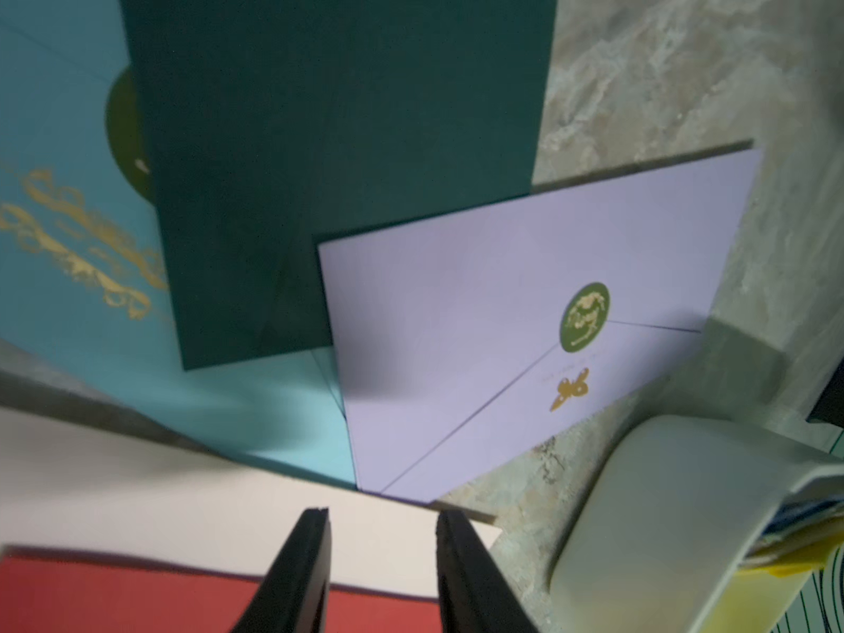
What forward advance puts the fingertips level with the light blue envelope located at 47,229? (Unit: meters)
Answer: 0.010 meters.
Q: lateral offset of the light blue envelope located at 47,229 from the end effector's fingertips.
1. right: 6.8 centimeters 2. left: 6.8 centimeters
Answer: 2
